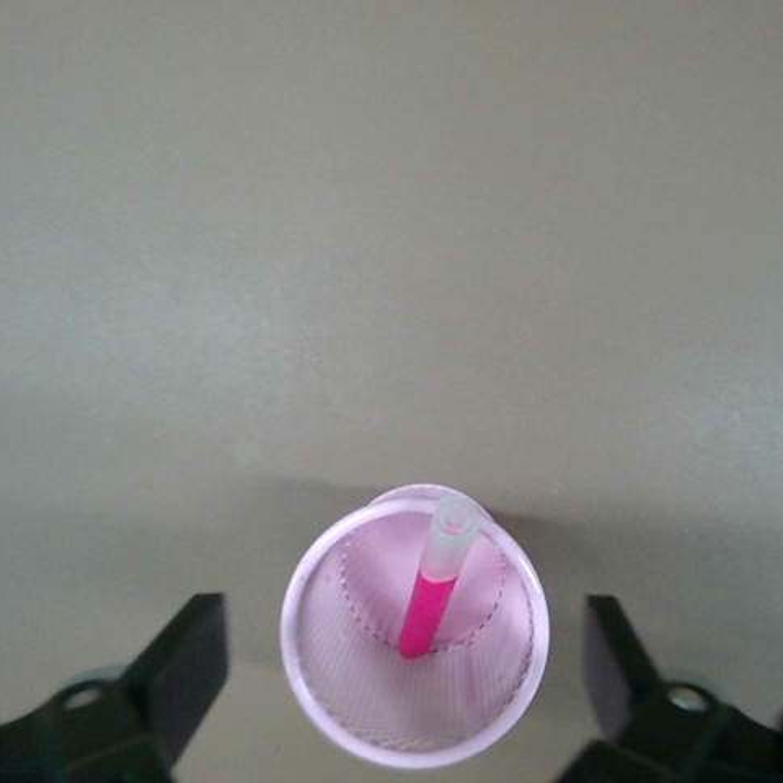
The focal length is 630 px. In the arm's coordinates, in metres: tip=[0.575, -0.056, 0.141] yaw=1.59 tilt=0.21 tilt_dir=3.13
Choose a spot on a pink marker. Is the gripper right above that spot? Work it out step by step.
Pink marker: at (428, 610)
Where the gripper would land: (416, 592)
Offset right in the picture ~ 0.004 m
Offset up in the picture ~ -0.009 m
Picture right, in the arm's axes = (cos(yaw), sin(yaw)) = (cos(1.59), sin(1.59)) = (-0.019, 1.000)
Picture up, in the arm's axes = (-sin(yaw), cos(yaw)) = (-1.000, -0.019)
Move = offset right * picture right + offset up * picture up = 0.004 * (-0.019, 1.000) + (-0.009) * (-1.000, -0.019) = (0.009, 0.004) m
Goal = tip + move = (0.575, -0.056) + (0.009, 0.004) = (0.584, -0.052) m
Length of the move = sqrt(0.009**2 + 0.004**2) = 0.010 m
Lined up (within 0.02 m)? 0.010 < 0.02, so yes
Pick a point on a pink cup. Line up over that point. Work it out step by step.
Pink cup: at (327, 685)
Where the gripper would land: (416, 592)
Offset right in the picture ~ -0.033 m
Offset up in the picture ~ -0.033 m
Picture right, in the arm's axes = (cos(yaw), sin(yaw)) = (cos(1.59), sin(1.59)) = (-0.019, 1.000)
Picture up, in the arm's axes = (-sin(yaw), cos(yaw)) = (-1.000, -0.019)
Move = offset right * picture right + offset up * picture up = -0.033 * (-0.019, 1.000) + (-0.033) * (-1.000, -0.019) = (0.034, -0.032) m
Goal = tip + move = (0.575, -0.056) + (0.034, -0.032) = (0.609, -0.088) m
Length of the move = sqrt(0.034**2 + (-0.032)**2) = 0.047 m
Lined up already (within 0.02 m)? 0.047 >= 0.02, so no
